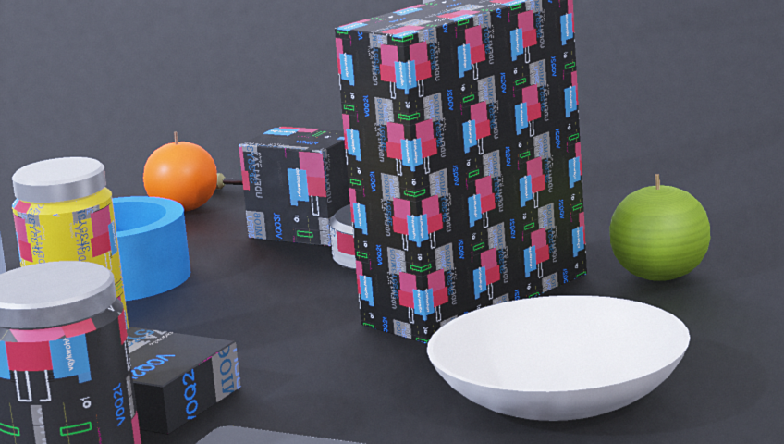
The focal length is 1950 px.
Question: I need to know: is the box near 294,184 nearer the camera than the spot at 91,278 is? (Y/N)
Answer: N

Question: In the actual world, the spot at 187,148 is how far from the bowl near 558,355?
Answer: 0.5 m

Question: Where along the depth axis is the spot at 35,203, counting from the camera?
Answer: 1.2 m

Question: is the bowl near 558,355 further away than 2 m from cam
(Y/N)
Answer: N

Question: From the camera's point of view, which is nearer: the spot at 187,148 or the spot at 176,6?
Answer: The spot at 187,148

Question: How far do you reckon the box near 294,184 is from the spot at 126,413?
Answer: 0.4 m

Question: What's the camera's distance to the spot at 300,116?
Answer: 1.9 m

Question: Are the camera and the spot at 323,207 separated by more than 0.82 m? (Y/N)
Answer: Y

